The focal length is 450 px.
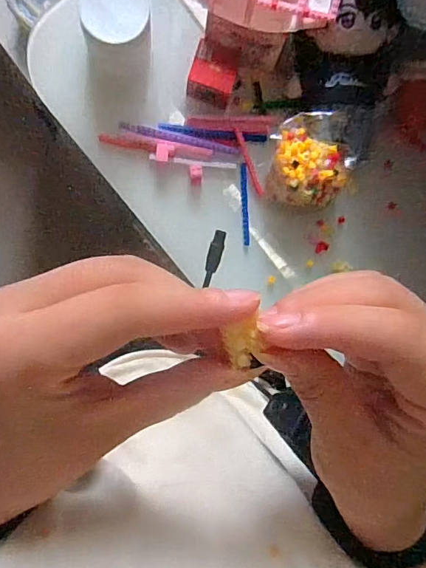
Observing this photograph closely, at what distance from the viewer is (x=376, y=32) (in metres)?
0.54

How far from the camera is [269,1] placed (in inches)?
20.06

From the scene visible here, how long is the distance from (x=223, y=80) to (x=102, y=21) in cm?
14.8

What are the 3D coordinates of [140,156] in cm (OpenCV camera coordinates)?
(-9.2, -15.7, 58.5)

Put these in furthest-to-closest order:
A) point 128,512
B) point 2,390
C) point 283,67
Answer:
point 283,67, point 128,512, point 2,390

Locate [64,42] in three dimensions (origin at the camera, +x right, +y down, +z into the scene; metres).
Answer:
(-0.180, -0.286, 0.573)

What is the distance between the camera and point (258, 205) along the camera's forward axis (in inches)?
23.25

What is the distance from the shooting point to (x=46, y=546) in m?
0.17

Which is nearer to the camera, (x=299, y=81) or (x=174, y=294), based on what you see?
(x=174, y=294)

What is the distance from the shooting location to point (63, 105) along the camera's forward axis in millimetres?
571

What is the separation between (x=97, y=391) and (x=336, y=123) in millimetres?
516

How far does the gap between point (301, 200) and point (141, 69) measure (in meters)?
0.24

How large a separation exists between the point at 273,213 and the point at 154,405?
462 mm

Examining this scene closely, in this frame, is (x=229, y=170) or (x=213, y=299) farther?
(x=229, y=170)

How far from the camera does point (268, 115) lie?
0.59m

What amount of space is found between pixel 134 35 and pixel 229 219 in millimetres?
227

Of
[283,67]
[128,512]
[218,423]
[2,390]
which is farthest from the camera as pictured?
[283,67]

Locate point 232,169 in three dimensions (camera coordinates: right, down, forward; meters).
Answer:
(0.024, -0.141, 0.592)

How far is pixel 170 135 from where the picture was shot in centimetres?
58.3

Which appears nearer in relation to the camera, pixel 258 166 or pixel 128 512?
pixel 128 512

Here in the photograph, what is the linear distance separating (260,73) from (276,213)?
16.2 cm

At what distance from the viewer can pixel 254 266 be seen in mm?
593

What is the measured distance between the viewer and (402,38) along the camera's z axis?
20.97 inches
